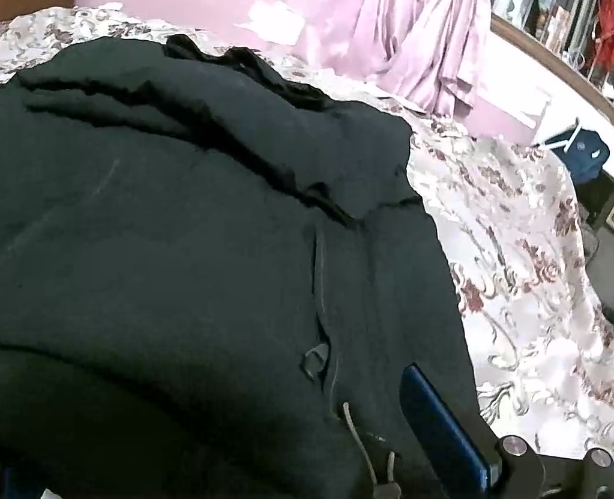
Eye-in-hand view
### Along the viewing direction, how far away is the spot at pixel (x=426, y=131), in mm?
1110 millimetres

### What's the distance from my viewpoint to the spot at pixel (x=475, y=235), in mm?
464 millimetres

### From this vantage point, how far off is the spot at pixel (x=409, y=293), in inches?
10.9 inches

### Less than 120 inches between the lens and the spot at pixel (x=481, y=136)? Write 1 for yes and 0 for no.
1

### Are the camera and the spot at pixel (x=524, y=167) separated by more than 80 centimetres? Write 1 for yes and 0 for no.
1

